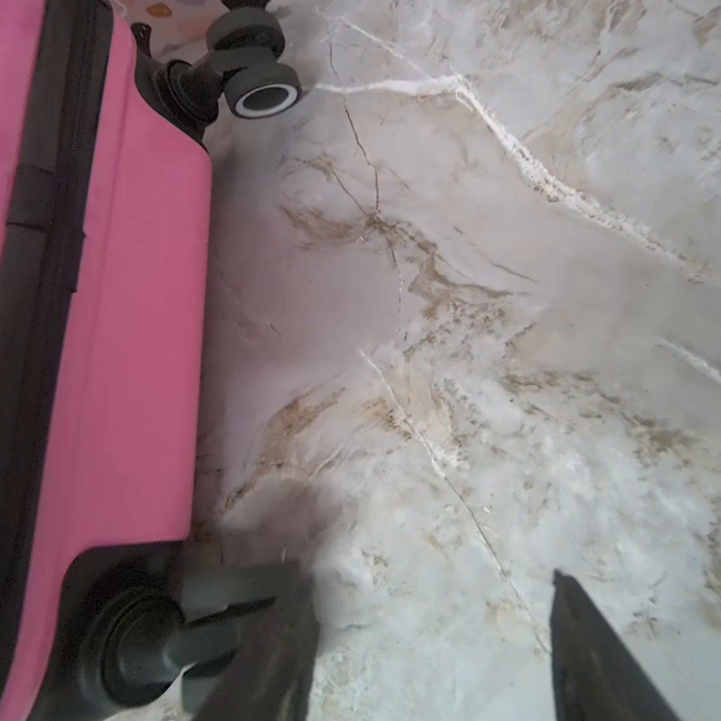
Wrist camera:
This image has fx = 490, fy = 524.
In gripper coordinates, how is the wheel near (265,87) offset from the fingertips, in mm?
117 mm left; 76 mm up; 304 mm forward
